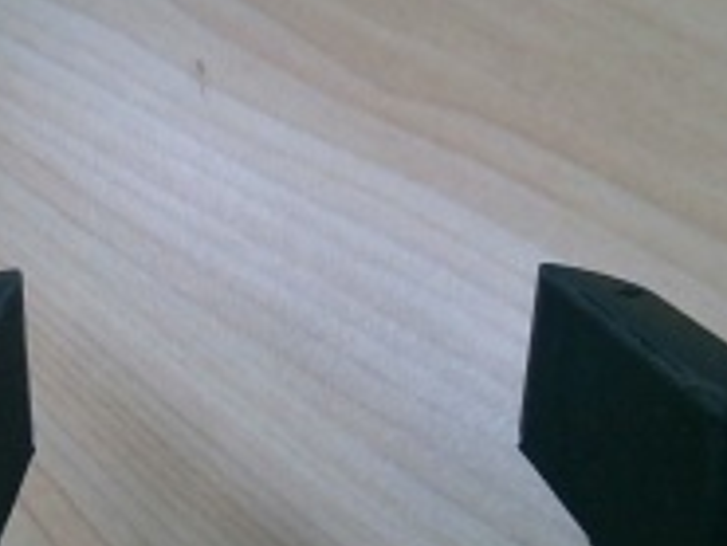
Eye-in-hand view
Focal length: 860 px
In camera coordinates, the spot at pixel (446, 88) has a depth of 19.3 centimetres.
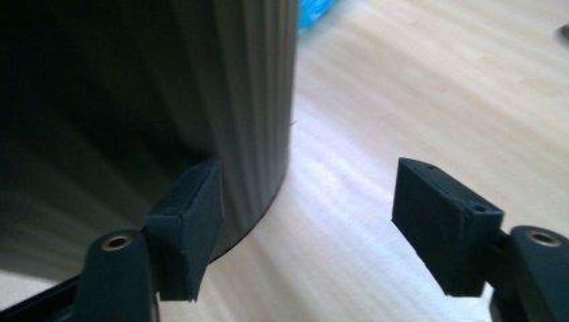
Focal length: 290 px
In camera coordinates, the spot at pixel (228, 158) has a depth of 10.4 centimetres.
